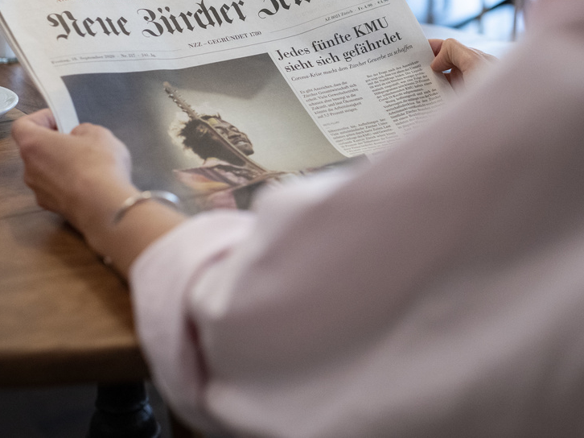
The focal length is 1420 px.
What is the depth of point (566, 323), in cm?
106.9
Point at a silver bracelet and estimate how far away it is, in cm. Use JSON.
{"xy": [142, 198], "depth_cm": 122.6}
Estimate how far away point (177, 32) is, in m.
1.394
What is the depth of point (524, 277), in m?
1.080
